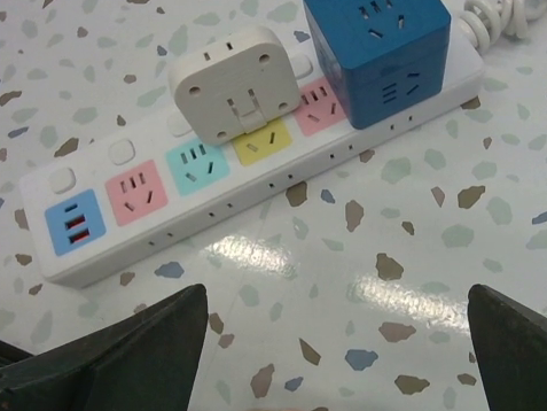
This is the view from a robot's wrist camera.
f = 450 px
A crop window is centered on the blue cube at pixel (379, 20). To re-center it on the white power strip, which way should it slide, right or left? left
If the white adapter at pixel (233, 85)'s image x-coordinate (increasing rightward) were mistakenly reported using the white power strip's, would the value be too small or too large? too small
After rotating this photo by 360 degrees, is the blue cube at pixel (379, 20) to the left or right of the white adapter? right
